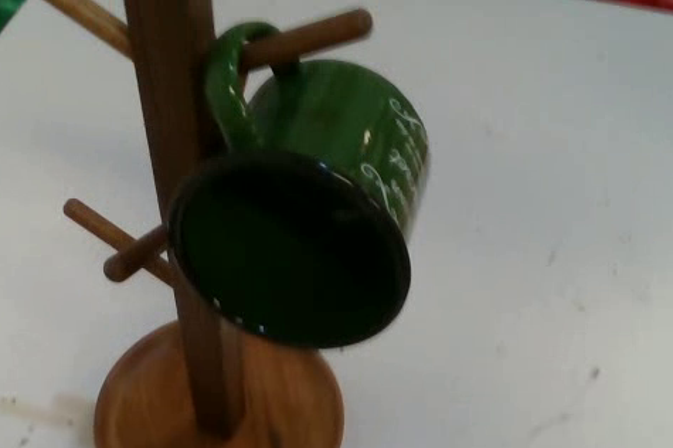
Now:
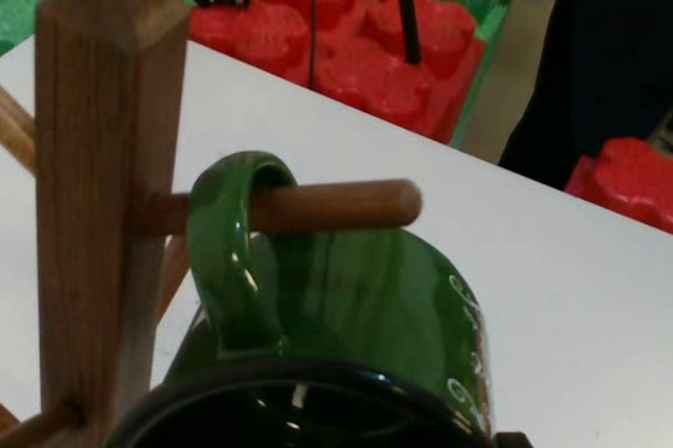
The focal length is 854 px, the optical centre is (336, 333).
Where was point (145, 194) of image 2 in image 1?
[202, 56]
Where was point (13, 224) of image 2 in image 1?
[86, 121]
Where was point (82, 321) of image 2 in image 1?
[178, 153]
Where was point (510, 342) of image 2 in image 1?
[523, 140]
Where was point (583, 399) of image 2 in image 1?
[591, 176]
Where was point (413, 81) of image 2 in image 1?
out of view
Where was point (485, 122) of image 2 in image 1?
out of view
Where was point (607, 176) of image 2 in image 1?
out of view
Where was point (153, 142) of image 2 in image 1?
[201, 20]
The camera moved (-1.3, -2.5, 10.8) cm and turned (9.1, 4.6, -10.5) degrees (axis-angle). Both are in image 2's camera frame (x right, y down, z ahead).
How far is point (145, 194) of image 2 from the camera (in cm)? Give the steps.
In image 1: (202, 56)
Lens distortion: small
Corrected for the turn = (202, 56) rotated by (-9.1, -4.6, 10.5) degrees = (177, 171)
Disparity in x = 177 - 145 = 32 px
Pixels from centre = 177 - 336 = -159 px
Depth = (focal length * move right - pixels from centre * move ahead) / disparity = (854 * (-1.3) - (-159) * 10.8) / 32 = (-1110.2 - (-1717.2)) / 32 = 607 / 32 = 19.0 cm
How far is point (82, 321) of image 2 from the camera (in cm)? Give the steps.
In image 1: (178, 153)
Lens distortion: small
Corrected for the turn = (178, 153) rotated by (-9.1, -4.6, 10.5) degrees = (134, 257)
Disparity in y = 257 - 321 = -64 px
Pixels from centre = 257 - 333 = -76 px
Depth = (focal length * move down - pixels from centre * move ahead) / disparity = (854 * (-2.5) - (-76) * 10.8) / (-64) = (-2135 - (-820.8)) / (-64) = -1314.2 / (-64) = 20.5 cm
